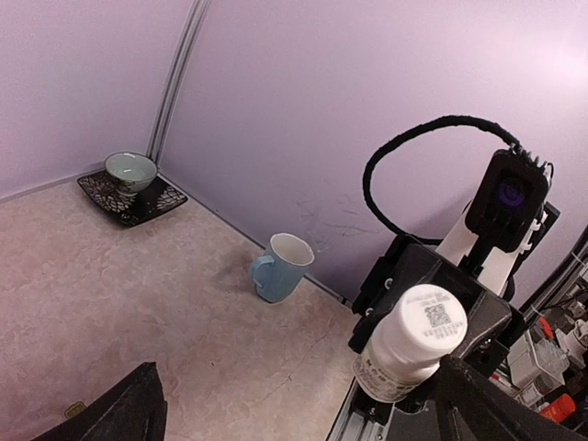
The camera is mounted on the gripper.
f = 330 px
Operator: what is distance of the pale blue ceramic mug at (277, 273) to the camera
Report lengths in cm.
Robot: Around 53.7 centimeters.
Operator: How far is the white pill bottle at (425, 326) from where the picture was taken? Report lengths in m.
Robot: Around 0.091 meters.
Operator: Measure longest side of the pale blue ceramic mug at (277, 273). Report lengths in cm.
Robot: Around 12.5 centimeters.
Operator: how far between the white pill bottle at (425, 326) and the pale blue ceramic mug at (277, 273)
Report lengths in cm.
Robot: Around 45.5 centimeters.
